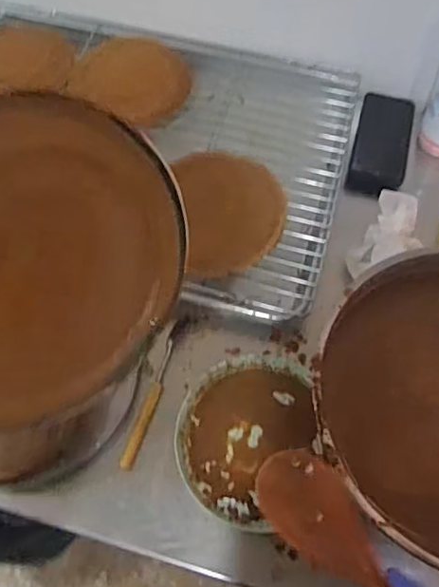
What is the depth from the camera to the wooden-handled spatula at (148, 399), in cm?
68.2
